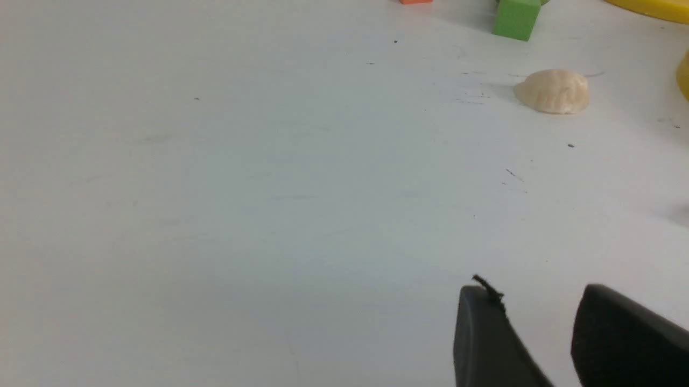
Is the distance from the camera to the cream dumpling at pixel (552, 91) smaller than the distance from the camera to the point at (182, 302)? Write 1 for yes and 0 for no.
0

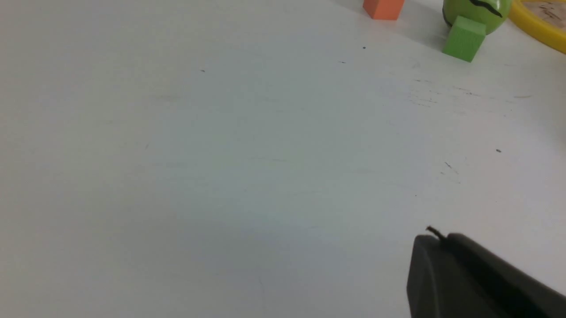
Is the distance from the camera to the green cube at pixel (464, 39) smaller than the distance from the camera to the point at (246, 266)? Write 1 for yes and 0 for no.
0

